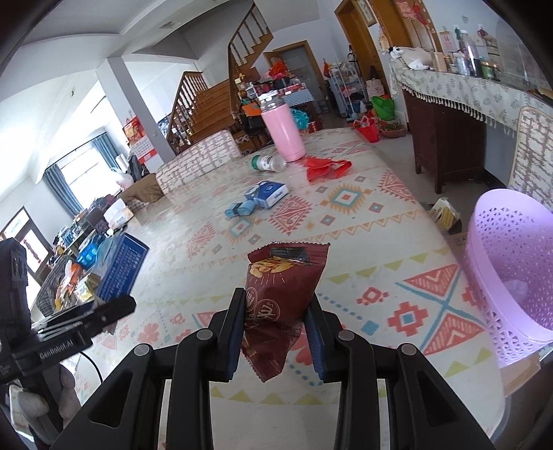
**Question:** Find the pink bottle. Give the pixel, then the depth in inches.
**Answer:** (282, 133), 18.2 inches

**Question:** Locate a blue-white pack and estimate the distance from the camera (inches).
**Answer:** (268, 194), 14.5 inches

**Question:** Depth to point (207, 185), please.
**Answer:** Estimated at 26.0 inches.

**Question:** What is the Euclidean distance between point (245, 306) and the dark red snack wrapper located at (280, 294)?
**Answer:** It's about 0.8 inches.

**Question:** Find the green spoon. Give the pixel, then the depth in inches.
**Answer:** I can't answer that: there isn't a green spoon in the photo.

